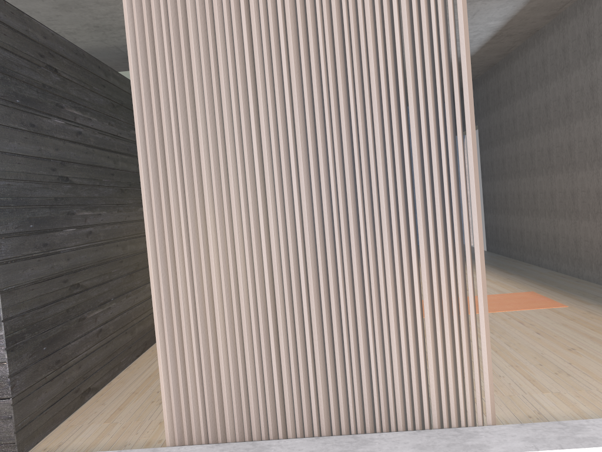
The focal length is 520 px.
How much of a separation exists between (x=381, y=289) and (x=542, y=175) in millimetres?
5194

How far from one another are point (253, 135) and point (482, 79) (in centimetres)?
726

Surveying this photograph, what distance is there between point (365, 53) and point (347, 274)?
2.37 ft

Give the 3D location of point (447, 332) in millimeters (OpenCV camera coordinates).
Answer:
(484, 352, 1722)

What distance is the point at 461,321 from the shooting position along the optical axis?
1.72 meters

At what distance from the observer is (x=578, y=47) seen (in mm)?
5097

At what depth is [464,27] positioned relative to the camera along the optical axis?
1.68m

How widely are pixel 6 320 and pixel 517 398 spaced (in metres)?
2.42

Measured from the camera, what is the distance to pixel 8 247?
7.86 feet

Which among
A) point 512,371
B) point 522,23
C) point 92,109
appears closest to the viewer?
point 512,371

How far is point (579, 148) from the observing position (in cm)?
525

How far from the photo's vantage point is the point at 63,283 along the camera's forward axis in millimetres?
2860

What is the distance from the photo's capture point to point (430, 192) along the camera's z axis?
5.61ft

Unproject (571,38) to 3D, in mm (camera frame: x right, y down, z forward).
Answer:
(2709, -1878, 5228)

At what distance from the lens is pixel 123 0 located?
5.62ft

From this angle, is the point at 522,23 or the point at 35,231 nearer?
the point at 35,231

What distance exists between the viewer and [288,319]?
5.71 feet

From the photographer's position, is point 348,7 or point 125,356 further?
point 125,356

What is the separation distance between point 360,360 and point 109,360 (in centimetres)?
222

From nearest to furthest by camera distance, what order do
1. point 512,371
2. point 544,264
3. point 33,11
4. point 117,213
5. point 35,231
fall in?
point 35,231 → point 512,371 → point 117,213 → point 33,11 → point 544,264

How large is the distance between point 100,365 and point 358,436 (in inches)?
82.7

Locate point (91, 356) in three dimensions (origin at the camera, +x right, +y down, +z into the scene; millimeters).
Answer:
(-1255, 783, 3122)

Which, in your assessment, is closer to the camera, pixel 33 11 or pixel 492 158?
pixel 33 11
